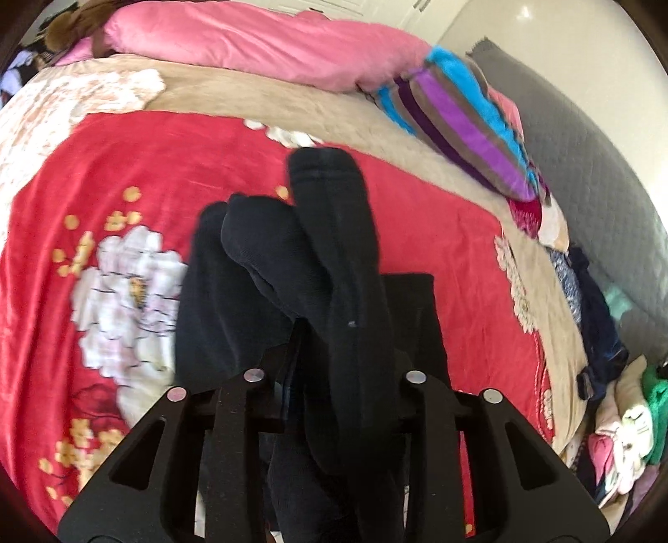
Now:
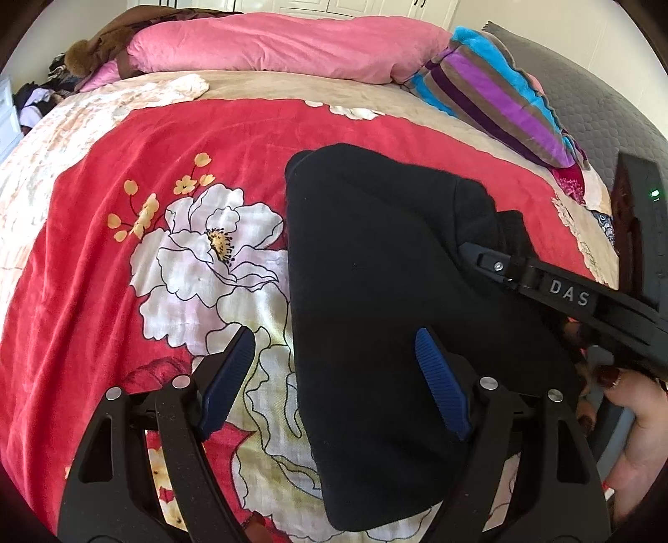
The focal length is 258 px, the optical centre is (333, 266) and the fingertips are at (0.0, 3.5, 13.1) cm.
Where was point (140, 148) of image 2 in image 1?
[81, 176]
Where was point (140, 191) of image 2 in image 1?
[80, 225]
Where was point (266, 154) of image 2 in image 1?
[187, 192]
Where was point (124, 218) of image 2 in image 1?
[66, 253]
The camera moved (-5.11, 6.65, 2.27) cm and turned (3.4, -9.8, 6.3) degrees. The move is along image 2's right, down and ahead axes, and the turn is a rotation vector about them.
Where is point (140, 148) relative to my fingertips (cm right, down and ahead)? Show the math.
Same point in image 1: (81, 176)
Lens distortion: too large to triangulate
Depth ≈ 19.4 cm
Right of the camera ≈ -20.6 cm
Down from the camera ≈ -12.5 cm
Offset = (right, down, depth) - fingertips = (-20.6, -12.5, 19.4) - (0.0, 3.5, 13.1) = (-20.6, -16.0, 6.3) cm
Between the fingers? no
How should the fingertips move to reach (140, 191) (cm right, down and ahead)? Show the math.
Same point in image 1: (80, 225)
Lens distortion: too large to triangulate
Depth ≈ 18.2 cm
Right of the camera ≈ -17.9 cm
Down from the camera ≈ -6.9 cm
Offset = (right, down, depth) - fingertips = (-17.9, -6.9, 18.2) - (0.0, 3.5, 13.1) = (-17.9, -10.4, 5.1) cm
Between the fingers? no
